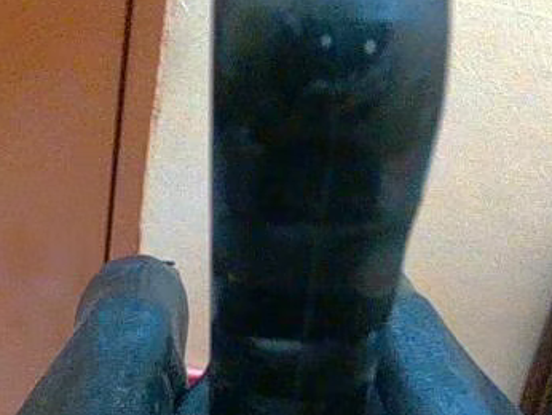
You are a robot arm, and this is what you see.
[INFO] pixel column 112, row 189 camera range: 67.7 cm
[INFO] pixel column 155, row 155 depth (from camera): 65.0 cm
[INFO] camera distance difference pixel column 508, row 0 vs pixel column 217, row 404: 46.4 cm
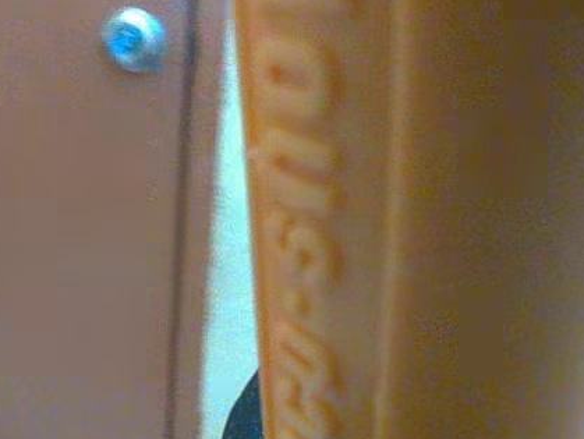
[INFO] pixel column 162, row 307 camera range: 61.8 cm
[INFO] pixel column 120, row 96 depth (from camera): 55.9 cm
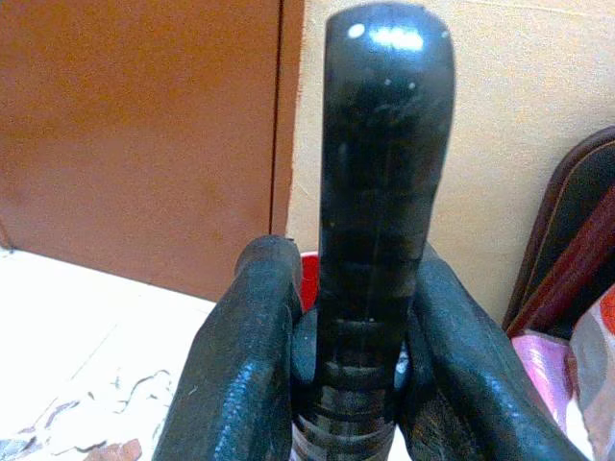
[INFO] pixel column 466, row 221 camera range: 67.5 cm
[INFO] pixel column 271, row 401 depth (from camera): 5.6 cm
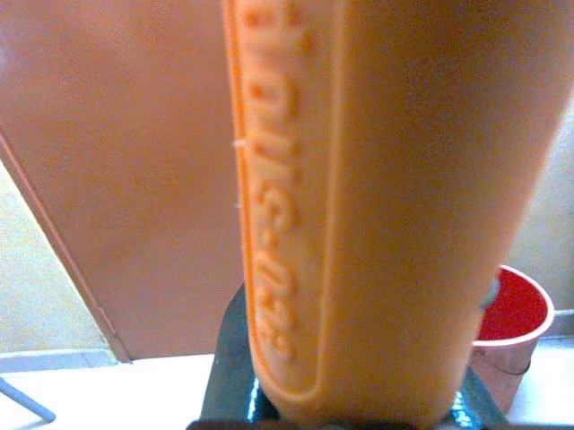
[INFO] pixel column 559, row 405 camera range: 77.5 cm
[INFO] pixel column 317, row 349 depth (from camera): 6.3 cm
